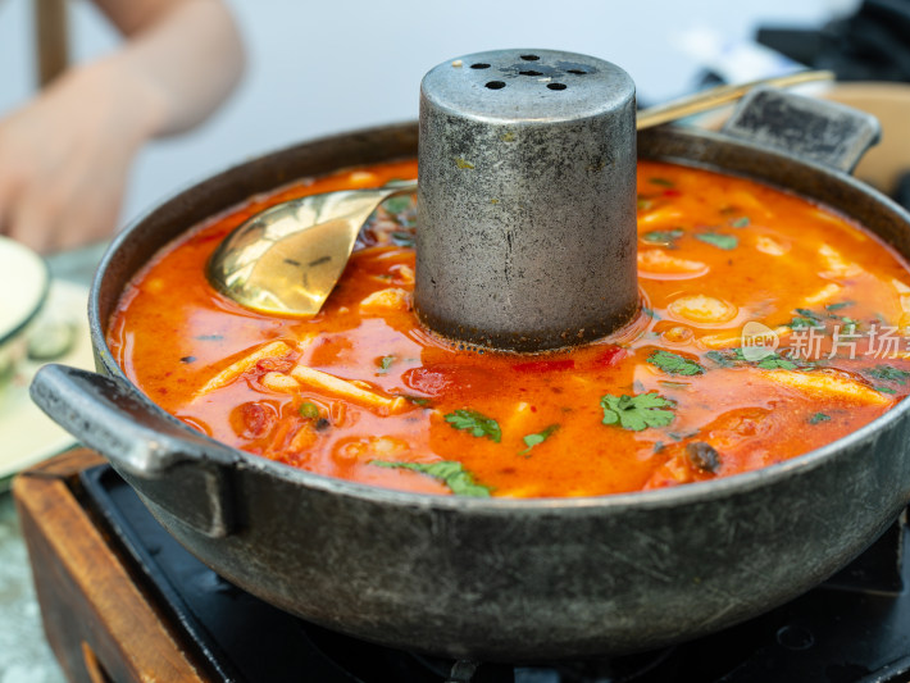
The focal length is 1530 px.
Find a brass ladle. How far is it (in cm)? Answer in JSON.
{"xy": [335, 219], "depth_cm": 58.3}
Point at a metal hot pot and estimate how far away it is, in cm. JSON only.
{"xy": [526, 542], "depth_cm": 42.4}
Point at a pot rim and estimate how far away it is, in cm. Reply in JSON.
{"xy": [588, 500], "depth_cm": 42.0}
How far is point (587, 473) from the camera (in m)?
0.480
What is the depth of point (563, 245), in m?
0.517
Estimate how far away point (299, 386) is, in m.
0.519
